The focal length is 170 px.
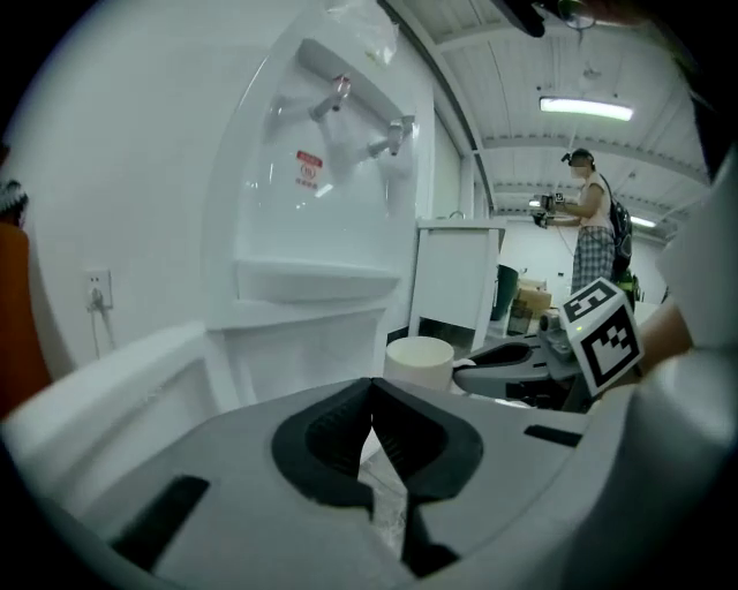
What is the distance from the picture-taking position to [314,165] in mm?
176

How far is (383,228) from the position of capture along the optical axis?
28.1cm

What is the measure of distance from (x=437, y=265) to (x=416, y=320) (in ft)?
1.257

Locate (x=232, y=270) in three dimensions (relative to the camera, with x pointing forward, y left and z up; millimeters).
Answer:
(117, 109, 20)

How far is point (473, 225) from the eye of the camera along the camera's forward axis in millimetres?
839

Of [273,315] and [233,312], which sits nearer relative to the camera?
[233,312]

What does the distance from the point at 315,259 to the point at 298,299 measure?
0.218 feet

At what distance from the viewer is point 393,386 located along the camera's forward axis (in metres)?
0.094

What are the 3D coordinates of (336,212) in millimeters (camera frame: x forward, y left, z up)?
(212, 43, 107)

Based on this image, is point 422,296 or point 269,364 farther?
point 422,296

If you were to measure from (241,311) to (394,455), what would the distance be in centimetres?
15.2

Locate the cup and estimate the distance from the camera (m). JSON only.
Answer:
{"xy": [418, 360], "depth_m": 0.175}

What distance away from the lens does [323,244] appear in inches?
8.12

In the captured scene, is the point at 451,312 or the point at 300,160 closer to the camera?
the point at 300,160

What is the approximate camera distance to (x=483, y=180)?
3009mm

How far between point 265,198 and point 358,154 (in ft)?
0.530

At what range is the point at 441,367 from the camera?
6.43 inches

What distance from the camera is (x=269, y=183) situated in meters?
0.144
